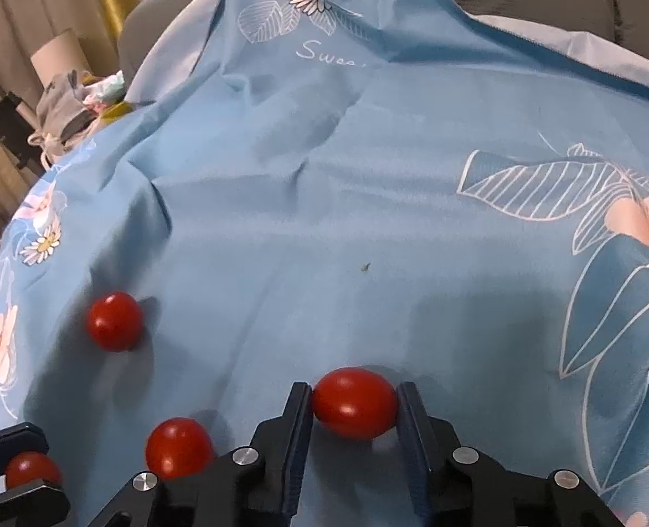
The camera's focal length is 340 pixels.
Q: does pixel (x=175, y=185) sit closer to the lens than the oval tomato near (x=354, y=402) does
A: No
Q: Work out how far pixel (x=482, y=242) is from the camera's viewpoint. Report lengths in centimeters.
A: That's 15.0 centimeters.
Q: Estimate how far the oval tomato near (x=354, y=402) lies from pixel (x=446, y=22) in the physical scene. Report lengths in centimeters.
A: Around 39.9 centimeters, point to point.
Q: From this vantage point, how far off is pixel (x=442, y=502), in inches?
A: 2.3 inches or so.
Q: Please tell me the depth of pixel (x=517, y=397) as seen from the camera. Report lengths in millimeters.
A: About 107 millimeters.
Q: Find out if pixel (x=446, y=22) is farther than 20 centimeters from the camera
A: Yes
